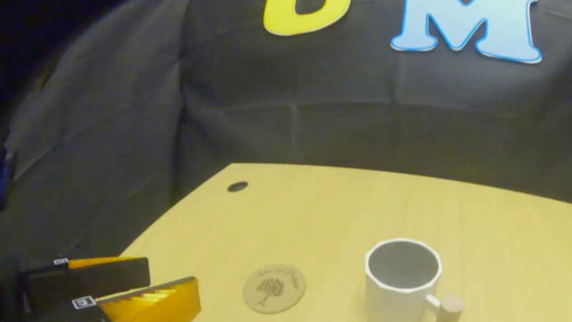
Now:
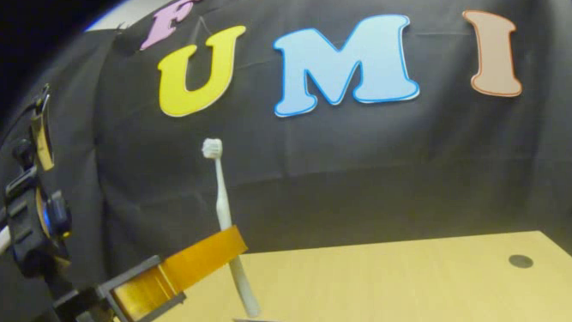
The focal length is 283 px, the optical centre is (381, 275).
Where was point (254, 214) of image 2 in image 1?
[351, 131]
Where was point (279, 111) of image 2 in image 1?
[396, 44]
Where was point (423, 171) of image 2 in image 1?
[528, 129]
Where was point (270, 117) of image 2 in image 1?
[385, 48]
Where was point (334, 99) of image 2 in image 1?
[456, 45]
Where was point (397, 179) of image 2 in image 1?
[503, 130]
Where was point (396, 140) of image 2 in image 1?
[510, 95]
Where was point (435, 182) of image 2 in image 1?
[537, 142]
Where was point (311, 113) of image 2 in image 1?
[429, 53]
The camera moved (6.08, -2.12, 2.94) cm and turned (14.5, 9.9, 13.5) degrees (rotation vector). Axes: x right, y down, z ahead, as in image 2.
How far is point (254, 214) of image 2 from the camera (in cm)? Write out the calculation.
Match in image 1: (351, 131)
Lens distortion: too large to triangulate
Depth by eye ≈ 64.0 cm
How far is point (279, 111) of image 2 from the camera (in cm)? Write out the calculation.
Match in image 1: (396, 44)
Lens distortion: too large to triangulate
Depth by eye ≈ 51.0 cm
